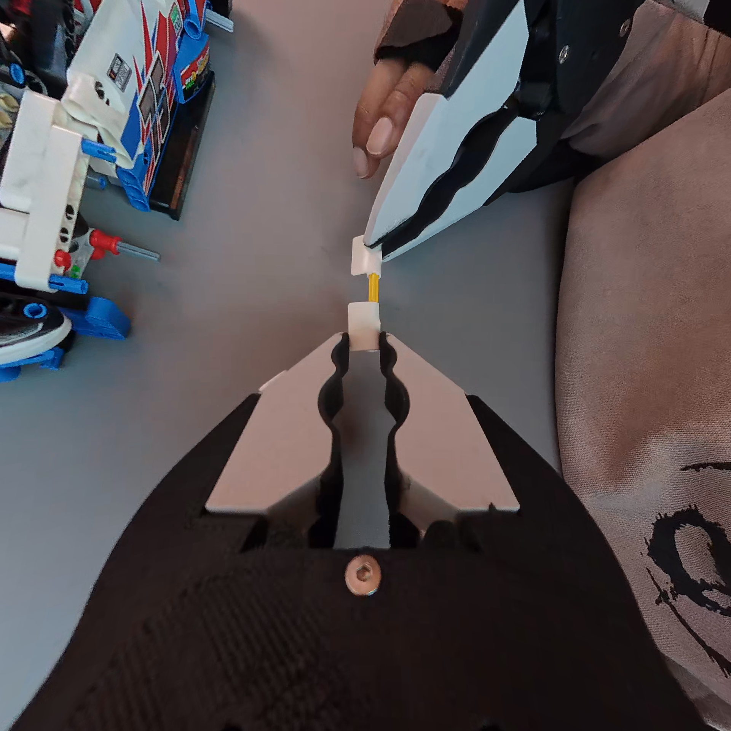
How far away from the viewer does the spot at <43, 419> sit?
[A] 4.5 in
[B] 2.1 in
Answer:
[A]
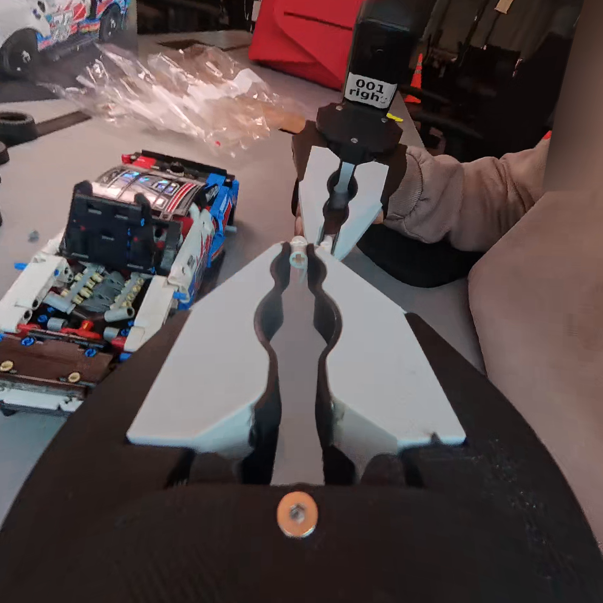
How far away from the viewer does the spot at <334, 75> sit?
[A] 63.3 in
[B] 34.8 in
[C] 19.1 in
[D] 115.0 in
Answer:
[B]
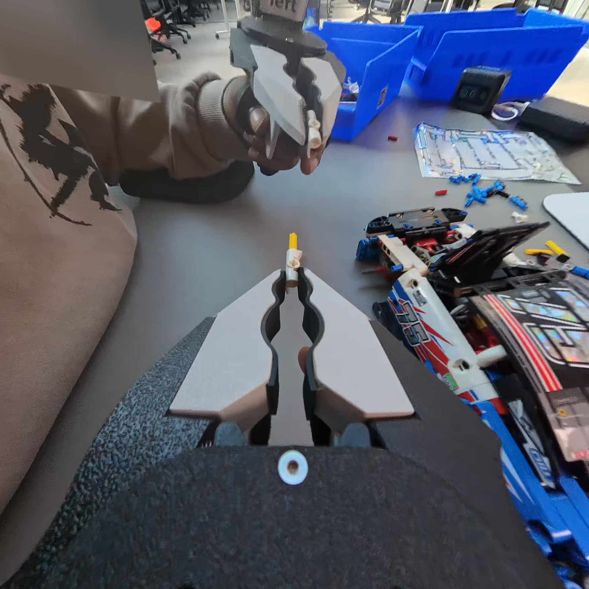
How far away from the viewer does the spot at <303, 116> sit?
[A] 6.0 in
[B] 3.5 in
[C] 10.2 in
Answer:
[A]
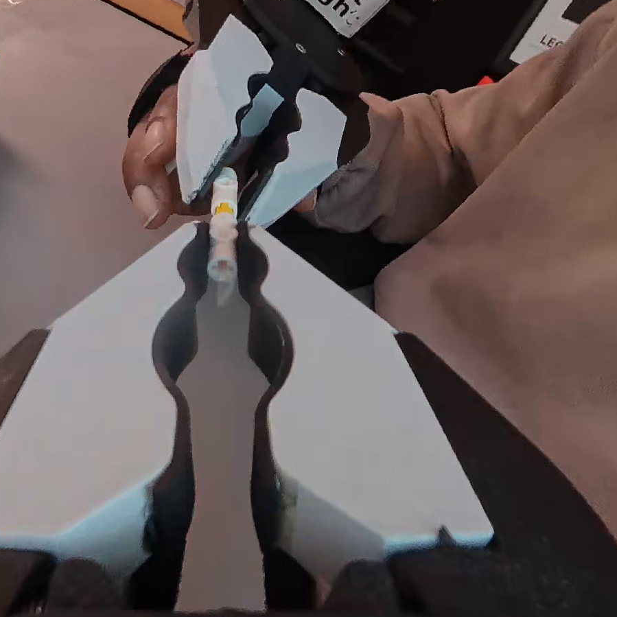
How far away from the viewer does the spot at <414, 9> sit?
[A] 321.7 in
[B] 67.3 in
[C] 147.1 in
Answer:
[C]
